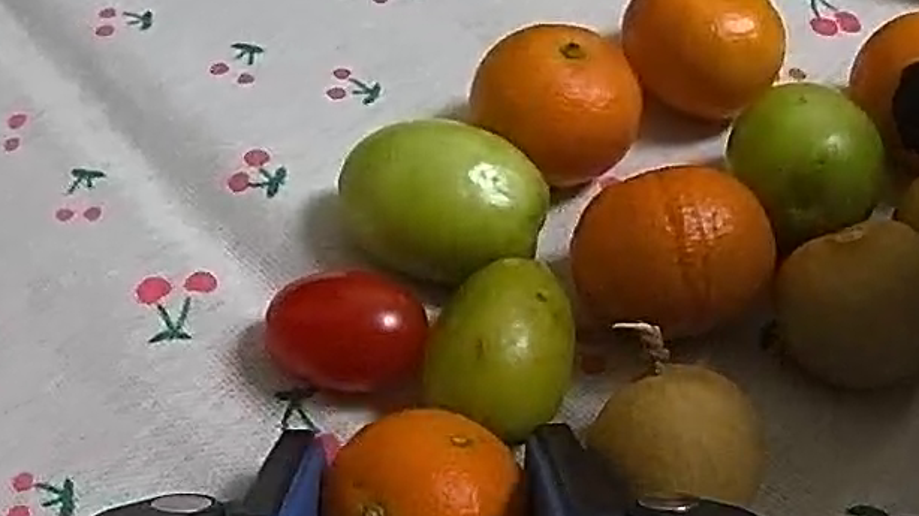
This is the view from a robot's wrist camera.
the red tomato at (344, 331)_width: 0.026 metres
